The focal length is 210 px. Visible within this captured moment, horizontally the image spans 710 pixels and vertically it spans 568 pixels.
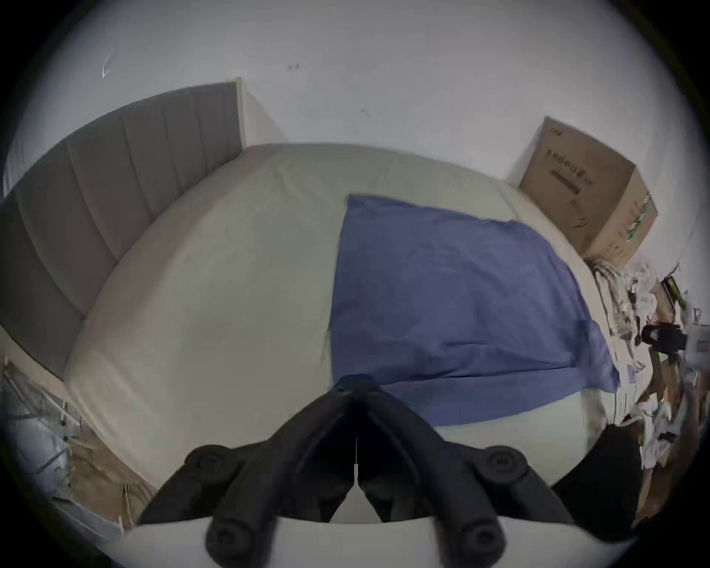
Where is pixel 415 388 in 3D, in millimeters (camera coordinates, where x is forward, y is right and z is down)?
(213, 68, 117)

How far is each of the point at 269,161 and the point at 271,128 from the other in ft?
1.016

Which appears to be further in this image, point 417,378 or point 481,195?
point 481,195

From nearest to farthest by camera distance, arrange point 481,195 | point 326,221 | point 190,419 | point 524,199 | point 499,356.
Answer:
point 190,419
point 499,356
point 326,221
point 481,195
point 524,199

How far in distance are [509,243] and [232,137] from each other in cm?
110.1

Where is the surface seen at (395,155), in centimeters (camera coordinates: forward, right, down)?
(80.4, 17.5, -57.3)

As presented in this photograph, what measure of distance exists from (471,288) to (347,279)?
20.9 centimetres

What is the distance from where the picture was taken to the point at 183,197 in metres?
0.488

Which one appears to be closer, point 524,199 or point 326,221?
point 326,221

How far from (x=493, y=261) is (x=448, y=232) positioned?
0.118 meters

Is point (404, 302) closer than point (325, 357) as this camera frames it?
No

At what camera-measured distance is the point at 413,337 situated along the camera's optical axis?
0.260m

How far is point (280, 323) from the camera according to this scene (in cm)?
26.1

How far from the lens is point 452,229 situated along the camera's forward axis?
1.417ft

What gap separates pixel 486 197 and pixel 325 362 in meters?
0.769

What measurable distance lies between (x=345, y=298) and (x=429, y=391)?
16.4 cm

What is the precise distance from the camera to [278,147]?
0.804 meters

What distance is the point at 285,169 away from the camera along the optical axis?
1.964 feet

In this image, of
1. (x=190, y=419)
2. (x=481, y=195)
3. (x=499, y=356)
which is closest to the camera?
(x=190, y=419)

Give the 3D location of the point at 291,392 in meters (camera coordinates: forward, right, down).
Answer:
(0.208, -0.071, 0.119)

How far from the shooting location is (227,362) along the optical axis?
0.218 metres

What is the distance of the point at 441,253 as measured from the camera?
37.2cm

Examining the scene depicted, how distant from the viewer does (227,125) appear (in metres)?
0.603
